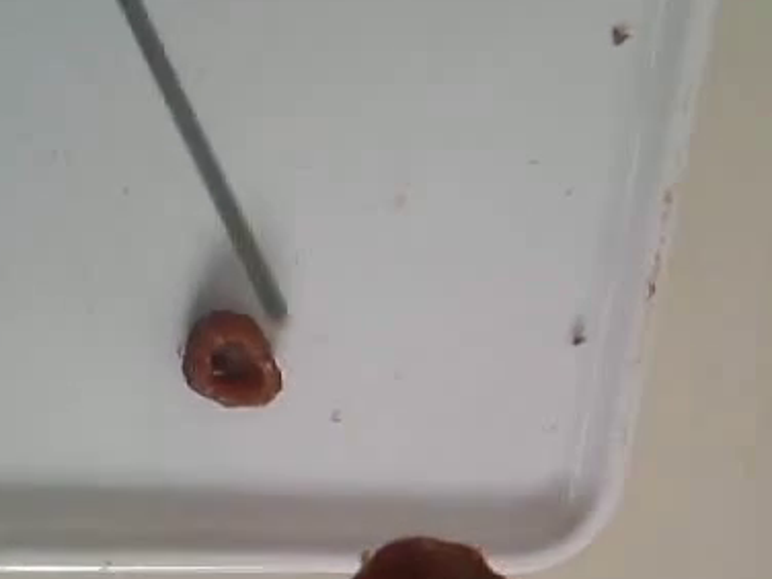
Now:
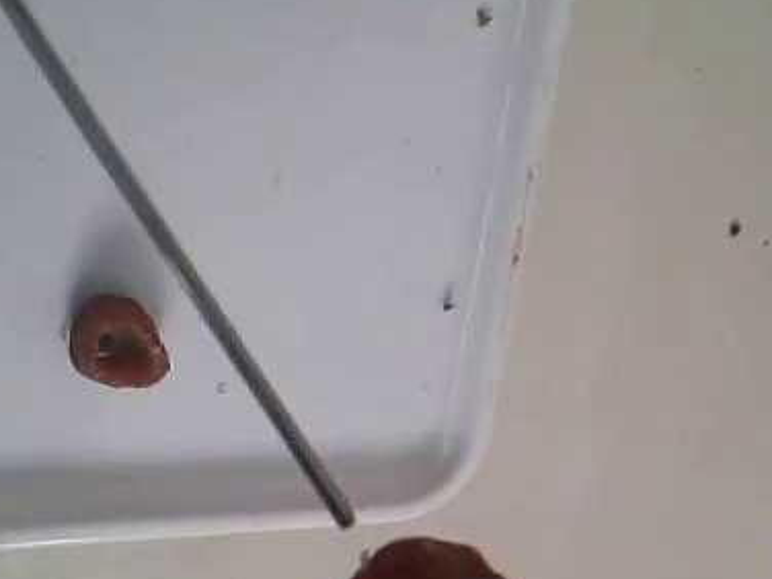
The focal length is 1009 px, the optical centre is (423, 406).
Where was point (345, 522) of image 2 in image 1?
hidden
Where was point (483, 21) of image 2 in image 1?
[619, 39]
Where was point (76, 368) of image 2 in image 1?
[188, 385]
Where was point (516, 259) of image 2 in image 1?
[652, 290]
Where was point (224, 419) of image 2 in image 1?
[338, 449]
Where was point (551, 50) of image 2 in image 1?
[691, 67]
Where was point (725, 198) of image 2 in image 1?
out of view
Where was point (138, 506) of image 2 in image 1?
[246, 535]
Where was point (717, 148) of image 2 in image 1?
out of view
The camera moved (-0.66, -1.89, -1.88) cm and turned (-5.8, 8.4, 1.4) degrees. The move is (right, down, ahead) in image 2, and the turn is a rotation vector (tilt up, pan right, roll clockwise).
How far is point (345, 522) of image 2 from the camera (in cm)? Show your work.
Match in image 1: hidden, so can't triangulate
Depth: about 31.5 cm
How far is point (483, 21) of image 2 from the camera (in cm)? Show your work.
Match in image 1: (619, 39)
Lens distortion: small
Corrected for the turn = (619, 39) rotated by (5.8, -8.4, -1.4) degrees = (463, -77)
Disparity in y = -77 - 21 = -98 px
Pixels from centre = -77 - 406 = -483 px
Depth = (focal length * move down - pixels from centre * move ahead) / disparity = (1009 * (-1.89) - (-483) * (-1.88)) / (-98) = (-1907.01 - 908.04) / (-98) = -2815.05 / (-98) = 28.7 cm
